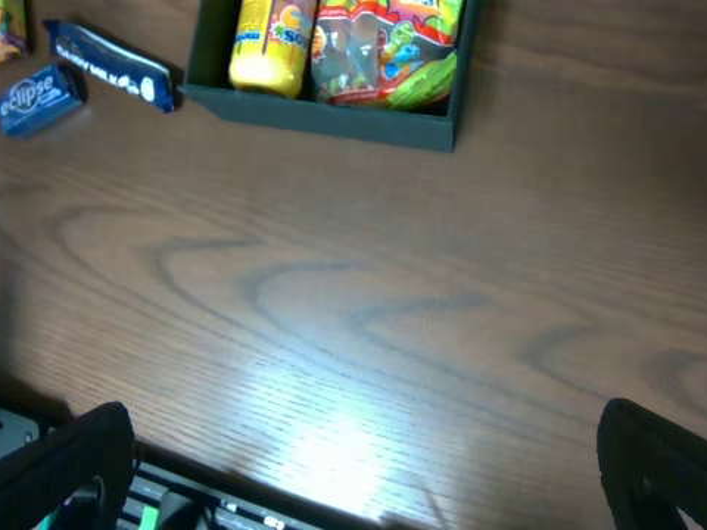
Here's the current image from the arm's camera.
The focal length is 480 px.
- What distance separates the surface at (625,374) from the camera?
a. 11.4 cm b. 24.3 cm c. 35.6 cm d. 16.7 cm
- c
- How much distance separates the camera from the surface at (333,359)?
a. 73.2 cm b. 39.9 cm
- b
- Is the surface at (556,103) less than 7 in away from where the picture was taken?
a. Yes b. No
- b
